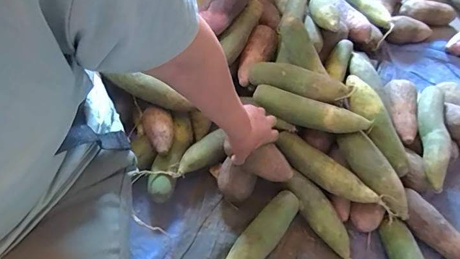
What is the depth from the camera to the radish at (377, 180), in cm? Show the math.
Edges: (339, 135), (408, 216)
Physical size across the view ≈ 20.6 cm
Apparent size = √((408 - 339)² + (216 - 135)²) = 106 px
Focal length ≈ 370 px
Distance = focal length × physical size / apparent size = 370 × 20.6 / 106 = 71.9 cm
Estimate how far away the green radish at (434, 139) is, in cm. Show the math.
Edges: (427, 86), (442, 190)
Physical size across the view ≈ 21.7 cm
Apparent size = √((442 - 427)² + (190 - 86)²) = 105 px
Distance = focal length × physical size / apparent size = 370 × 21.7 / 105 = 76.5 cm
